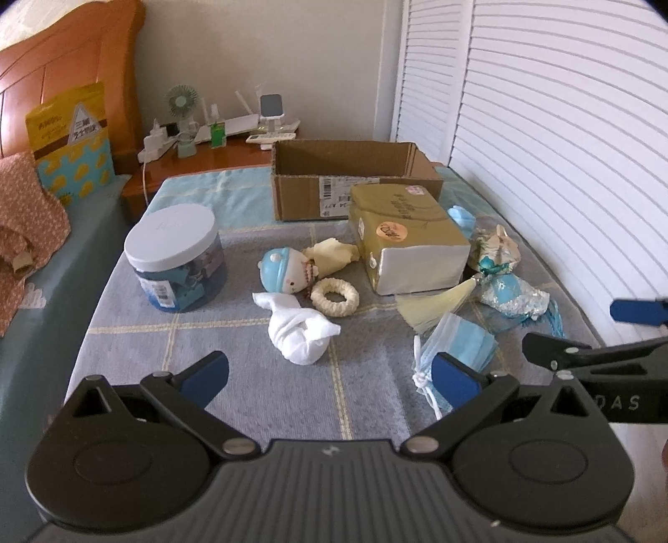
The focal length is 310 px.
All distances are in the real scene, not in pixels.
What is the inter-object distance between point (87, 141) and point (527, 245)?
102.8 centimetres

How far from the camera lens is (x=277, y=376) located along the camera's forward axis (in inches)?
9.44

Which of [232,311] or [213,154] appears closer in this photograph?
[232,311]

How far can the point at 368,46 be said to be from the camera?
819 millimetres

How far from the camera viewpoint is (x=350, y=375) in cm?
24.3

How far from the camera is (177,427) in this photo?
0.066m

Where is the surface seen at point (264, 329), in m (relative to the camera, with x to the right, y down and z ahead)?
(-0.059, 0.044, 0.275)

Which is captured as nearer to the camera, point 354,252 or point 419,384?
point 419,384

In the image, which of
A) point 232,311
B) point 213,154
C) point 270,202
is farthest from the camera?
point 213,154

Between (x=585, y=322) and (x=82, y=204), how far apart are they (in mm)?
1055

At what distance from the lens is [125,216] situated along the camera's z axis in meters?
0.669

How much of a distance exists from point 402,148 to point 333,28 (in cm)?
67.9

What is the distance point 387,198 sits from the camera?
13.12 inches

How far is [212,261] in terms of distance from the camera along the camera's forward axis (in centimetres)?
28.9

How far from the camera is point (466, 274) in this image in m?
0.338

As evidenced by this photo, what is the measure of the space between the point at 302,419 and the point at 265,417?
2.7cm

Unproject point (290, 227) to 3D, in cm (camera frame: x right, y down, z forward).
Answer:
(-5.1, -6.8, 39.3)

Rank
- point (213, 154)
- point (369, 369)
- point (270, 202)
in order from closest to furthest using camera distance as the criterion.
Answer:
point (369, 369) → point (270, 202) → point (213, 154)

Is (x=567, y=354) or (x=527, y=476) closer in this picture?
(x=527, y=476)

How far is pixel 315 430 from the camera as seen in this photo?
20.7 cm

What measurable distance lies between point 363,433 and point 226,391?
11.1 cm

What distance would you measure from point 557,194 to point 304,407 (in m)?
0.411

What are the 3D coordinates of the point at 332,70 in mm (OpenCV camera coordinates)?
(8, -704, 869)
